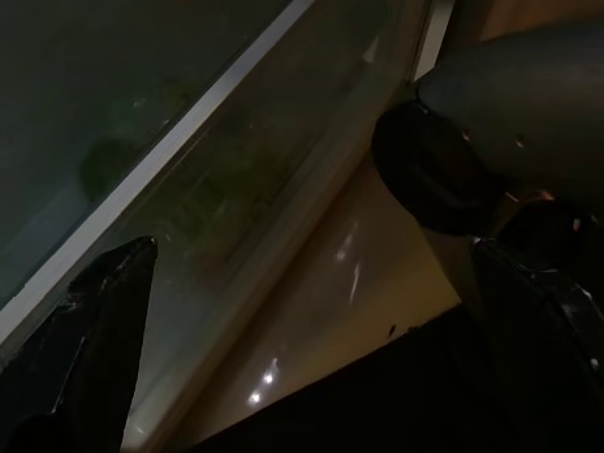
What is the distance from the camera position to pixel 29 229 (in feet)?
1.064

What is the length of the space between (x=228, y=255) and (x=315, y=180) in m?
0.144

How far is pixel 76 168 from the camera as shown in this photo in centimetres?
35.3

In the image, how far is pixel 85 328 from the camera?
7.6 centimetres

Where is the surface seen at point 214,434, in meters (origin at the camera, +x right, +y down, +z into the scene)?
(-0.091, 0.214, 0.555)

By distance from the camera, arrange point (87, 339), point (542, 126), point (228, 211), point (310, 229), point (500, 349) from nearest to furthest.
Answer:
point (87, 339) → point (500, 349) → point (542, 126) → point (228, 211) → point (310, 229)

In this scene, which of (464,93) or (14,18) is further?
(14,18)

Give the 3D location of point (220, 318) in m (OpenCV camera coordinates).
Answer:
(-0.080, 0.090, 0.527)

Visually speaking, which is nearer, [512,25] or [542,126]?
[542,126]

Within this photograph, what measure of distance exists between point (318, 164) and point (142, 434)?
1.061ft

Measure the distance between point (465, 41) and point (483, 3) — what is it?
2.32 inches

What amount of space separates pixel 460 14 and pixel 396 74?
0.132 meters

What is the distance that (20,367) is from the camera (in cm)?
7.2

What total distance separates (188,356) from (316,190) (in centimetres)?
22.7

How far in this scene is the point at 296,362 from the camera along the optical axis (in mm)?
599

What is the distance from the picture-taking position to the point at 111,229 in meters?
0.296

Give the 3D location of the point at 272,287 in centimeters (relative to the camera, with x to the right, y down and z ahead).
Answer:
(-3.3, 6.8, 60.7)

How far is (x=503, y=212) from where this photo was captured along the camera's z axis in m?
0.322

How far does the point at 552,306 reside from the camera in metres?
0.083

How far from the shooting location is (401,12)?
1.884 feet

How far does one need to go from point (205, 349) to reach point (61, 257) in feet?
0.866

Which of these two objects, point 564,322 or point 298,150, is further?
point 298,150

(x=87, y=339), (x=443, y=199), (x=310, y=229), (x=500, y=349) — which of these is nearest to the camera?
(x=87, y=339)
